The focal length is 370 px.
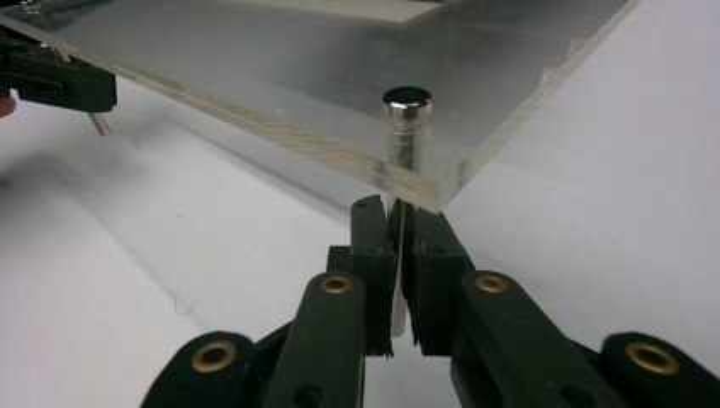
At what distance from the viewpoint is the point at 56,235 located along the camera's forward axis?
0.676 ft

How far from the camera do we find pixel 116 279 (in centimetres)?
17.5

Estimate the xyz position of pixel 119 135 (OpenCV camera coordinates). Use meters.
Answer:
(-0.169, -0.048, 0.258)

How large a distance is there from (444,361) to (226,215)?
0.123 meters

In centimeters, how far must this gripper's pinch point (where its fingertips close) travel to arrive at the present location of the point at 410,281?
3.3

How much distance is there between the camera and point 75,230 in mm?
205

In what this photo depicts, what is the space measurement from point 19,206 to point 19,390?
0.135 meters

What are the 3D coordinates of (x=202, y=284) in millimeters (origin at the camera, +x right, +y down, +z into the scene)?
(-68, 35, 161)

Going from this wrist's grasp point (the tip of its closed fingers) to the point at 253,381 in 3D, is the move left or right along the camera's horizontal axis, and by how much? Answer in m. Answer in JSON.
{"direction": "left", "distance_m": 0.025}

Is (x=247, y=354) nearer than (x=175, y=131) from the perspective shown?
Yes

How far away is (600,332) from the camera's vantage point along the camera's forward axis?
0.114 meters

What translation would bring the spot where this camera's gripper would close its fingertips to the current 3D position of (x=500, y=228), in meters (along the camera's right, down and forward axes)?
(0.046, 0.003, 0.032)

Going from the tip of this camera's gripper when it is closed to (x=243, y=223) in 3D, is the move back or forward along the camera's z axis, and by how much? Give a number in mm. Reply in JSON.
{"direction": "forward", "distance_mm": 65}

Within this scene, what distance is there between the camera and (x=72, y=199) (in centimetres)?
22.3

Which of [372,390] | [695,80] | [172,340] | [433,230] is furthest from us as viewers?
[695,80]

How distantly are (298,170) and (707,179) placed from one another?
17.2 cm

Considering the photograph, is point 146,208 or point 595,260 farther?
point 146,208

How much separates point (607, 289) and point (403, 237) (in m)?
0.086

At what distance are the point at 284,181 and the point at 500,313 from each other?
0.477 feet

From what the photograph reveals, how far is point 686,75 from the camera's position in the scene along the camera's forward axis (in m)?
0.171

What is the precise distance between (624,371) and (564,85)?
17.1 cm

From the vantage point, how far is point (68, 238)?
201 mm

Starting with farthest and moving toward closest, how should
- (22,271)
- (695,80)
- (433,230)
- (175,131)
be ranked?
(175,131) > (22,271) > (695,80) > (433,230)

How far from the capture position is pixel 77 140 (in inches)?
10.56

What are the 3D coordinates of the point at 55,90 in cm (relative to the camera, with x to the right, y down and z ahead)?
(-16.0, -5.9, 19.3)

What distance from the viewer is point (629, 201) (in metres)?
0.139

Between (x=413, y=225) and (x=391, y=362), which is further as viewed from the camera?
(x=391, y=362)
